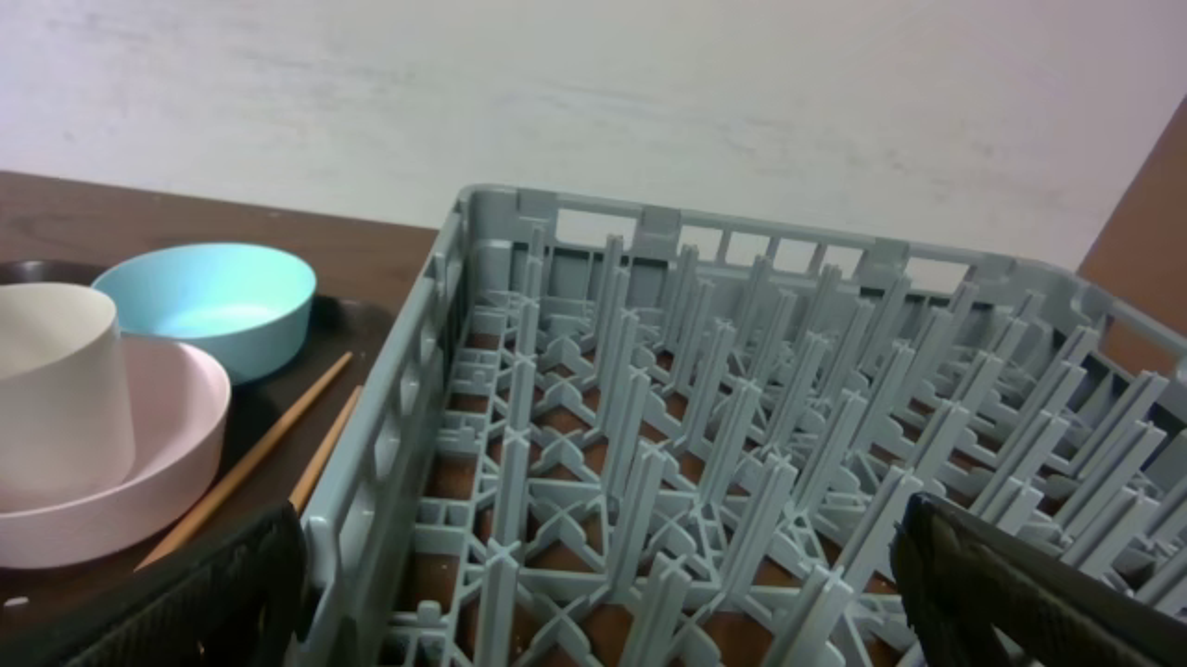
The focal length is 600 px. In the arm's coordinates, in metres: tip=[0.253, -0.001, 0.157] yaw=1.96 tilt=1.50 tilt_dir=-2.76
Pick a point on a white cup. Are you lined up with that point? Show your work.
White cup: pixel (54, 388)
Going straight down, the gripper lands: below the image
Error right in the image: about -0.193 m
Error up in the image: about 0.117 m
Image right, in the arm's axes = (cos(yaw), sin(yaw)) = (cos(1.96), sin(1.96)) = (-0.379, 0.925)
Image up, in the arm's axes = (-sin(yaw), cos(yaw)) = (-0.925, -0.379)
Move = error right * image right + error up * image up = -0.193 * (-0.379, 0.925) + 0.117 * (-0.925, -0.379) = (-0.035, -0.223) m
New position = tip + move = (0.253, -0.001) + (-0.035, -0.223) = (0.218, -0.224) m
Distance to move = sqrt((-0.035)^2 + (-0.223)^2) = 0.226 m
Lined up (within 0.02 m)? 0.226 >= 0.02, so no
